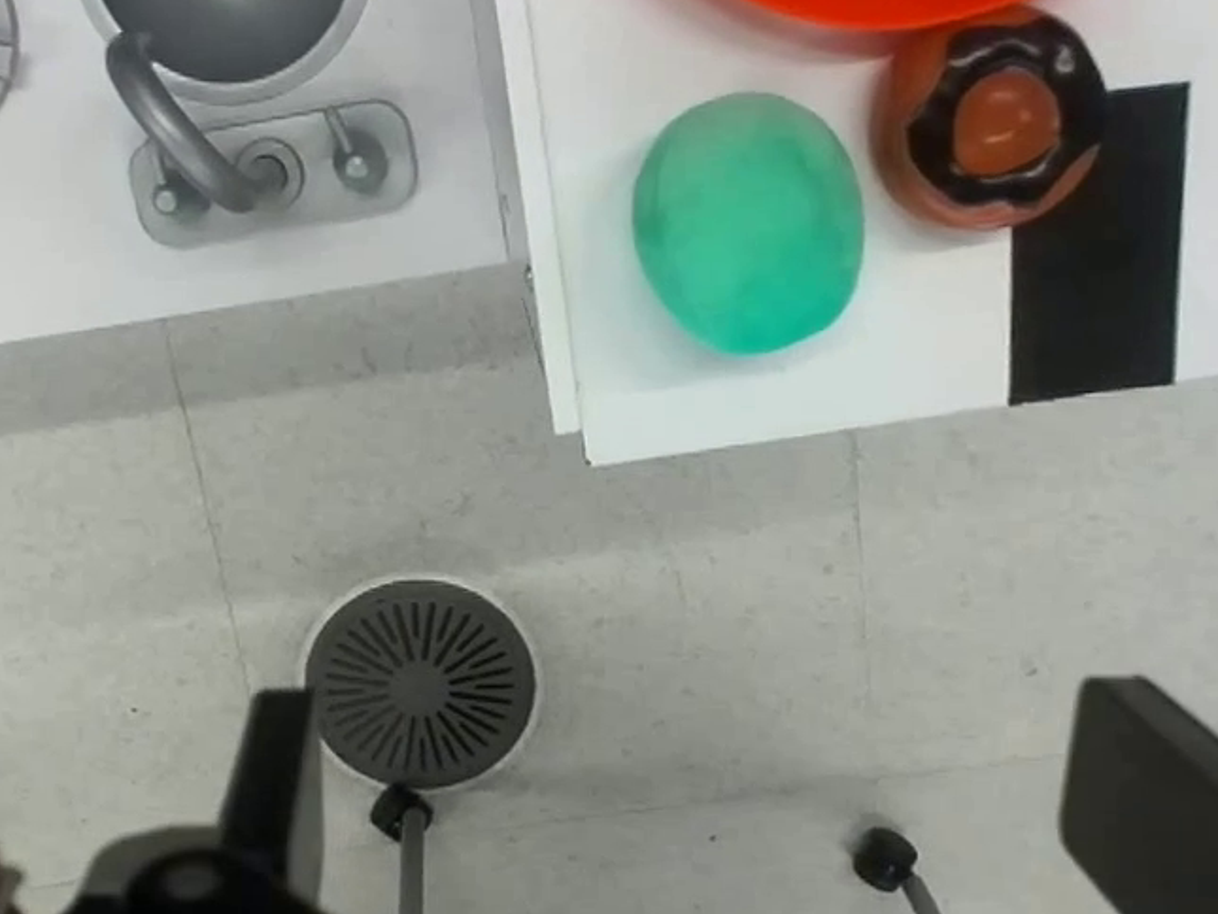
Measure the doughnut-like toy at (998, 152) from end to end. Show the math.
Actual size ~ 5.5 cm
Edge pixels: (962, 23), (1018, 223)
Size in pixels = sqrt((1018 - 962)**2 + (223 - 23)**2) = 208 px
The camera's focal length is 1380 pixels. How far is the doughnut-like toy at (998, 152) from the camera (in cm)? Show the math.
Distance = focal length * actual size / size in pixels = 1380 * 5.5 / 208 = 36.5 cm
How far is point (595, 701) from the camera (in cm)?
136.0
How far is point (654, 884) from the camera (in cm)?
143.2
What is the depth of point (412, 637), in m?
1.319
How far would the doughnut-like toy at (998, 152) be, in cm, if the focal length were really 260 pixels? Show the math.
Distance = focal length * actual size / size in pixels = 260 * 5.5 / 208 = 6.9 cm
